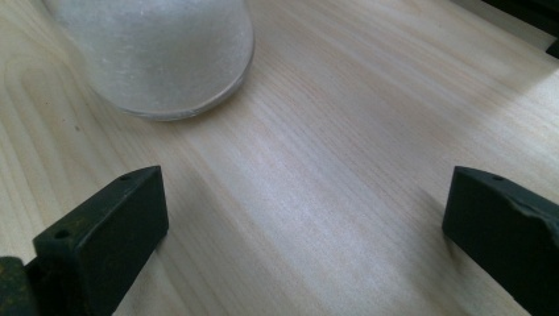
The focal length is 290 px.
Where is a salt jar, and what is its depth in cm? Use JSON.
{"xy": [165, 49], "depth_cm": 11.5}
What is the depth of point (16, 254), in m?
0.11
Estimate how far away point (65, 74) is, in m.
0.17
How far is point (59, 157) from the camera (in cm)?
14.7
